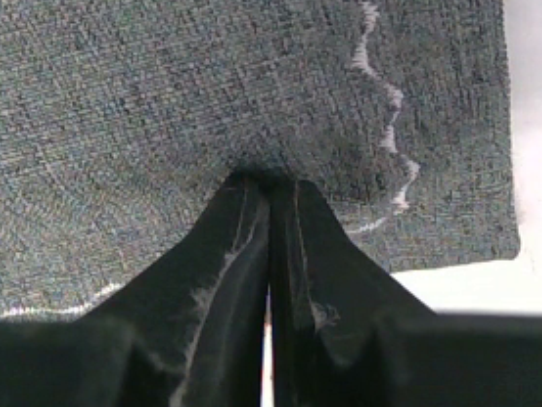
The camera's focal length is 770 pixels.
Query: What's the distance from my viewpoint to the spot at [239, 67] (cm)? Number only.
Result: 12.7
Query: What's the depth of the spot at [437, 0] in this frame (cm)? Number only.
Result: 12.1
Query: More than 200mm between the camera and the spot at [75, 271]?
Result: no
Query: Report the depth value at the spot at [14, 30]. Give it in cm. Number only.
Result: 11.9
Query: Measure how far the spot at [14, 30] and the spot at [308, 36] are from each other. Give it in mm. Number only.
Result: 47
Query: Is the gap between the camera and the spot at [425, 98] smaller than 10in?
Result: yes
